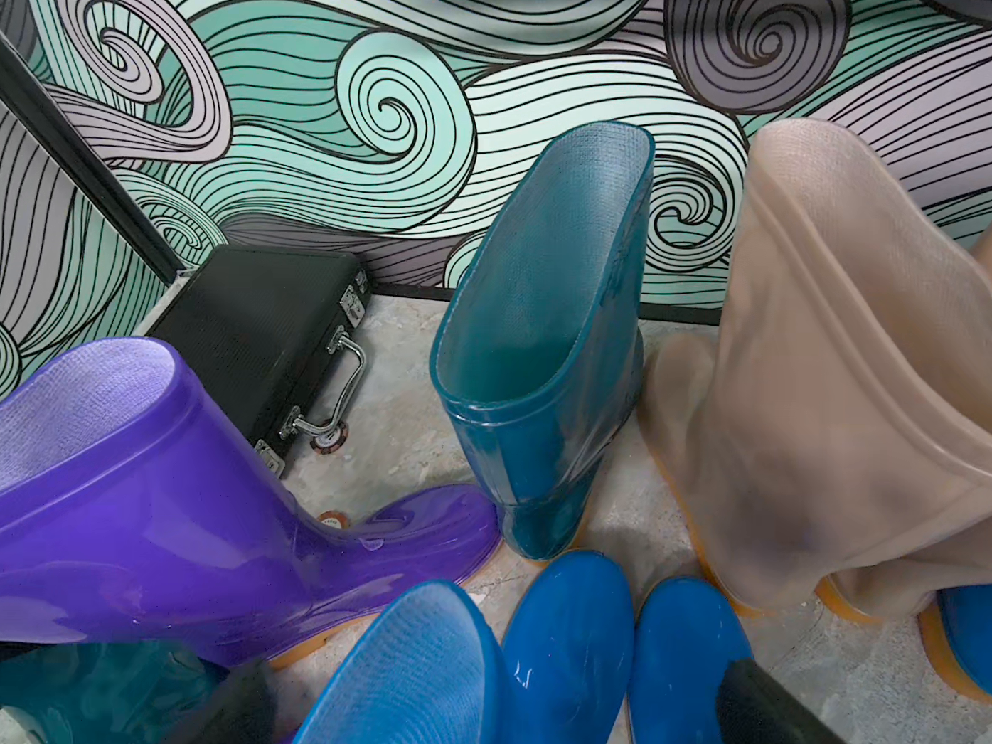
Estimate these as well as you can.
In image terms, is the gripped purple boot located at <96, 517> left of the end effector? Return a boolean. True
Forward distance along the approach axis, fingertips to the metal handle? Approximately 36.7 cm.
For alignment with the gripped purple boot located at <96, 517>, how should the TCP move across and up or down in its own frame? 16.1 cm to the left / 3.4 cm down.
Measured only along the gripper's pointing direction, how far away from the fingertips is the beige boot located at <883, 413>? Approximately 7.9 cm.
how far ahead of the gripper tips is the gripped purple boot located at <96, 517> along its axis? Approximately 9.3 cm.
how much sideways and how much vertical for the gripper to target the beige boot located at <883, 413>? 12.8 cm to the right / 1.8 cm up.
